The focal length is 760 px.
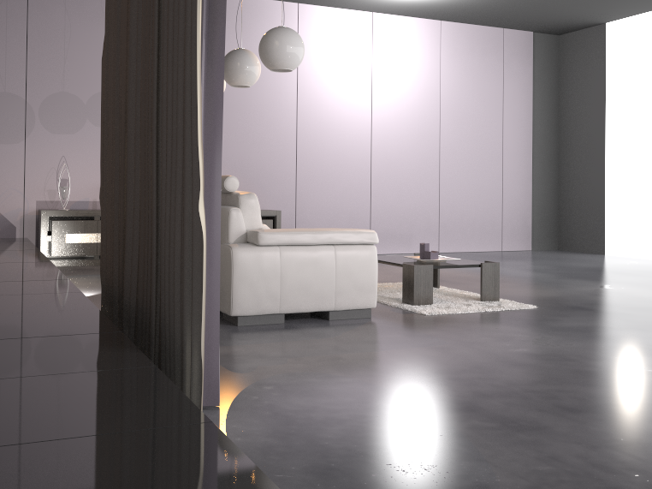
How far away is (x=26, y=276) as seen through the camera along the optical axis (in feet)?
13.1

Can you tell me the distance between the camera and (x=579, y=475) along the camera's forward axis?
6.94 ft

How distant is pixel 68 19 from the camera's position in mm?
7713

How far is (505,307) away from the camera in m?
5.04

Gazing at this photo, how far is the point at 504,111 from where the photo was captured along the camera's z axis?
1011cm

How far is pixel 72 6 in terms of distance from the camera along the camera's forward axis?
7.73m

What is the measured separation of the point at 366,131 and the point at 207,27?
681cm

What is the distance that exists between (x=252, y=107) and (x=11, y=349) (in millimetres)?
6727

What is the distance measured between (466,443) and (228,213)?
240cm

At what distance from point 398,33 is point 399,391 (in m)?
7.19

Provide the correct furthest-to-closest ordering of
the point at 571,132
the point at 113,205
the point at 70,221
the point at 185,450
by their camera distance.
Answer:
1. the point at 571,132
2. the point at 70,221
3. the point at 113,205
4. the point at 185,450

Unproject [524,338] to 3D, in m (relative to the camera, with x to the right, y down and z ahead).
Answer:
(1.04, 0.49, 4.06)

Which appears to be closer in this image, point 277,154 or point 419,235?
point 277,154

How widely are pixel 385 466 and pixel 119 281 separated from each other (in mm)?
1677

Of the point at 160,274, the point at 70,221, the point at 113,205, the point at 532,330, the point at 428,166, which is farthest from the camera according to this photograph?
the point at 428,166

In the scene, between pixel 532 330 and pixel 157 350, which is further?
pixel 532 330

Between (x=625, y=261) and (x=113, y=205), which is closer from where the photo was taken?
(x=113, y=205)

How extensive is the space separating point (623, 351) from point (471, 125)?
256 inches

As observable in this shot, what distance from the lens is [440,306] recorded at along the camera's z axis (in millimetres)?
5080

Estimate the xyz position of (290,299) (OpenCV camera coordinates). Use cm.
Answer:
(-20, 31, 439)

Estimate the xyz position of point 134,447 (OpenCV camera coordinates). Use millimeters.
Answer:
(-339, 358, 1373)

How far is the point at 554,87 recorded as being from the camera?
1048 centimetres

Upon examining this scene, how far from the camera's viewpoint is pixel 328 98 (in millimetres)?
9018
